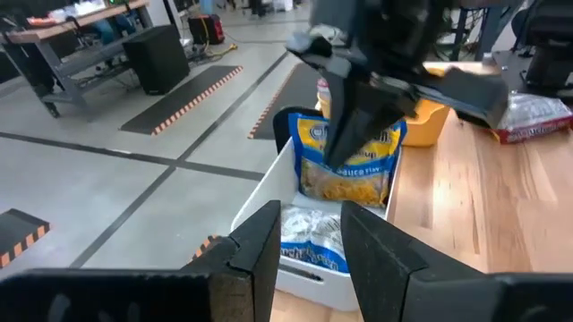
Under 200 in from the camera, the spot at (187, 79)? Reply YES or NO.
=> YES.
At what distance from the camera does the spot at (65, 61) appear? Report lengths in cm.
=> 272.2
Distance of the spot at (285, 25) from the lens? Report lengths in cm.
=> 461.8
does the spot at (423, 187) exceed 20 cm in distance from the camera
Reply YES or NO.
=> YES.
